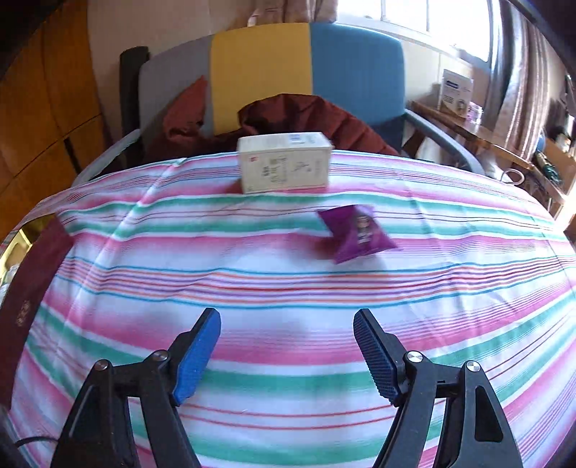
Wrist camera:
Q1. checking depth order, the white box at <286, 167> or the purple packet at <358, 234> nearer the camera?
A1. The purple packet.

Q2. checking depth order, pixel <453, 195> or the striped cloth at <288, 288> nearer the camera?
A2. The striped cloth at <288, 288>.

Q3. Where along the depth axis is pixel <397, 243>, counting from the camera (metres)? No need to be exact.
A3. 0.19 metres.

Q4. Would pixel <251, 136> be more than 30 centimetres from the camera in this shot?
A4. No.

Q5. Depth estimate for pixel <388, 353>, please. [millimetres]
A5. 73 millimetres.

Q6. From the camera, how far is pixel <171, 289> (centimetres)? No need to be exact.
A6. 15 centimetres.

